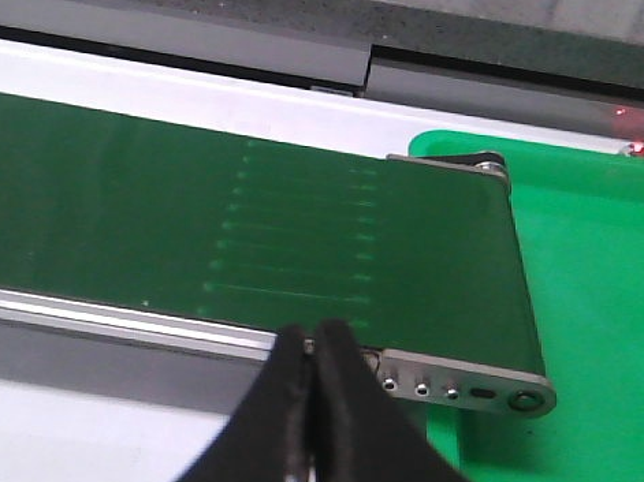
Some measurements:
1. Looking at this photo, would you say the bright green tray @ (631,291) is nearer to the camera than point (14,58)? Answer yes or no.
yes
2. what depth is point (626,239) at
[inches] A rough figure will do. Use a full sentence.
The depth of point (626,239) is 20 inches.
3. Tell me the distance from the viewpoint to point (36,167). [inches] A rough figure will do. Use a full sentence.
By my estimate, point (36,167) is 14 inches from the camera.
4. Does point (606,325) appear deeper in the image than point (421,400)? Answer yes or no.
yes
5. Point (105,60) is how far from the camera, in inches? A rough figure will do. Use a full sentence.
The depth of point (105,60) is 23 inches.
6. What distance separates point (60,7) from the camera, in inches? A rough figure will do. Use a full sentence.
The camera depth at point (60,7) is 22 inches.
